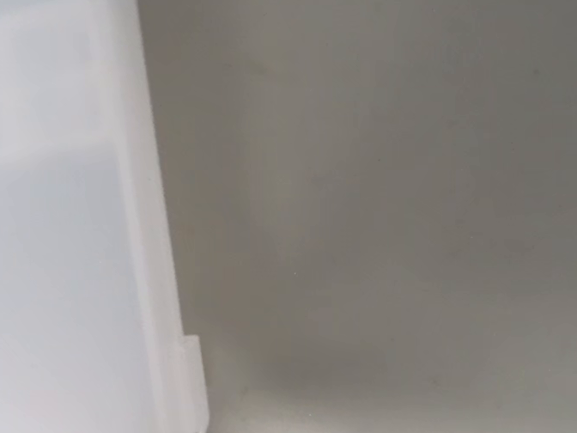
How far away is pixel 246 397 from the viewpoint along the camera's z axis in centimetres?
12.5

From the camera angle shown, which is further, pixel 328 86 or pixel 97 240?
pixel 328 86

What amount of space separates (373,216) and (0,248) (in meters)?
0.073

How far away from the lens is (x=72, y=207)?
9.5 cm

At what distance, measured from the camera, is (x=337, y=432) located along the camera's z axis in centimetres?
12.7

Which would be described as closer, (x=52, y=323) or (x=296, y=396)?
(x=52, y=323)

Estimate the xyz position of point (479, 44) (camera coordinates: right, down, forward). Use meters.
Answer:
(0.033, -0.028, 0.126)

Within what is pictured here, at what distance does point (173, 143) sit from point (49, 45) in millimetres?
33

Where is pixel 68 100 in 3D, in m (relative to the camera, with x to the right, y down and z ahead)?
(-0.037, -0.018, 0.095)

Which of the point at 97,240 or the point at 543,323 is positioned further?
the point at 543,323

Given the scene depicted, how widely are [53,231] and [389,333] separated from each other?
72mm

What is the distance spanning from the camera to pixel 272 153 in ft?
0.403

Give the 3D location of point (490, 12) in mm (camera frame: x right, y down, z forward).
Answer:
(34, -33, 126)

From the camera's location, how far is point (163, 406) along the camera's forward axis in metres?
0.098

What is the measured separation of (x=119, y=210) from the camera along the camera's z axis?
9.6 centimetres

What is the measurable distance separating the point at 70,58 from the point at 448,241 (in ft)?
0.261

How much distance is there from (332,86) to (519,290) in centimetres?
5.3

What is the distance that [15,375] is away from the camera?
0.095m

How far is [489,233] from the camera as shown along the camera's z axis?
0.128m

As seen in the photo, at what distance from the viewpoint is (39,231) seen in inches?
3.74
